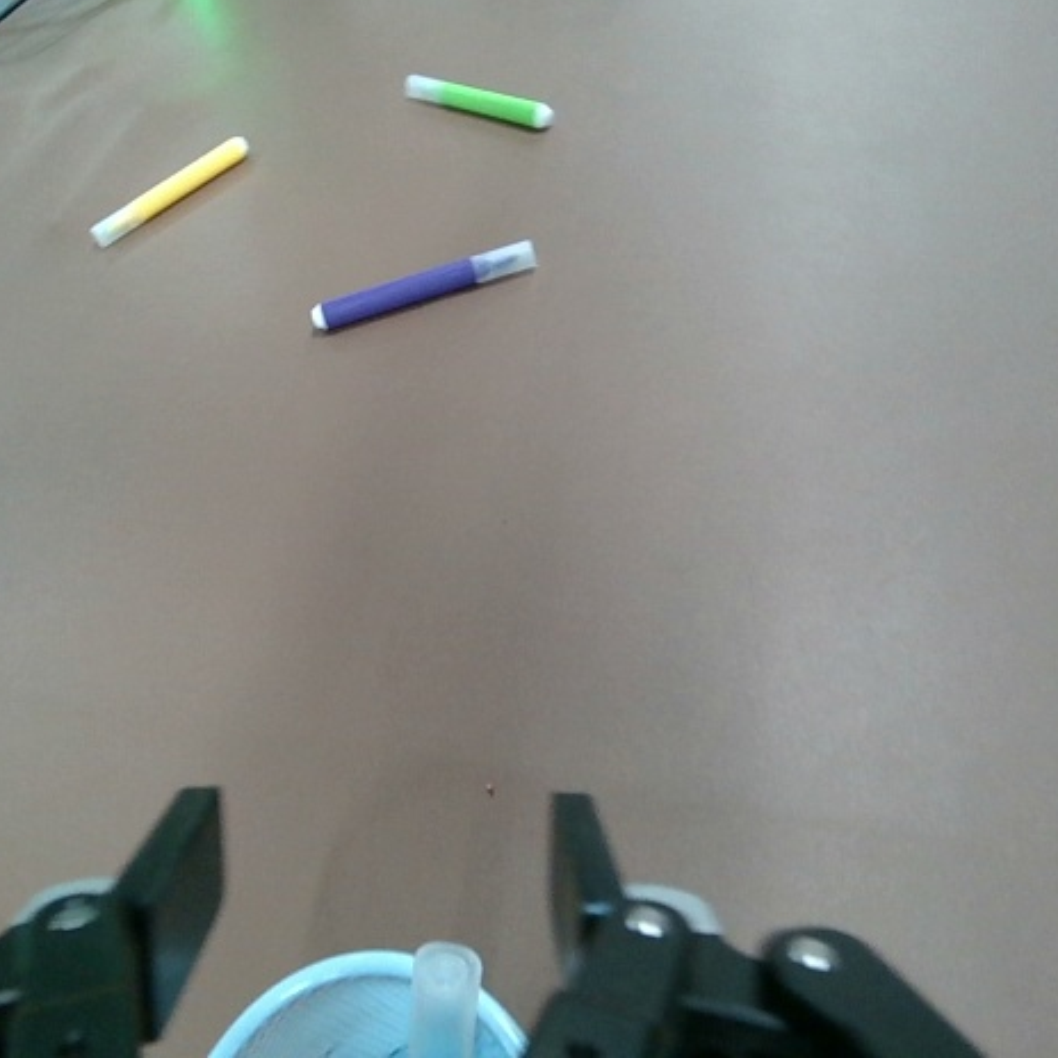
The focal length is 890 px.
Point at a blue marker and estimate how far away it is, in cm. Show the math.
Location: (493, 265)
Edge pixels: (314, 319), (534, 253)
Size in the image = sqrt((534 - 314)^2 + (319 - 253)^2) = 230 px
Real size ≈ 13.2 cm
Distance from the camera = focal length * real size / size in the image = 890 * 13.2 / 230 = 51.1 cm
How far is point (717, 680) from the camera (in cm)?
33.4
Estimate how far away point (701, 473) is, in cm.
39.4
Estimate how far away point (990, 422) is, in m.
0.377
